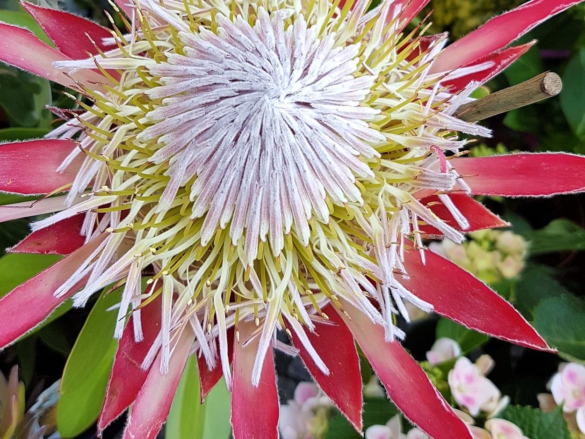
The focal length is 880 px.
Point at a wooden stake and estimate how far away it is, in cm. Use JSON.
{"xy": [512, 98], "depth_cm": 27.7}
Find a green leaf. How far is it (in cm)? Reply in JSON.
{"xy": [88, 368], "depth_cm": 32.8}
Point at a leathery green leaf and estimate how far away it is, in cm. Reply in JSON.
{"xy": [196, 435], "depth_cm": 34.3}
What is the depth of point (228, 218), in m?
0.29
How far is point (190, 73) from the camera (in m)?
0.29
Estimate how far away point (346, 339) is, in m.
0.31
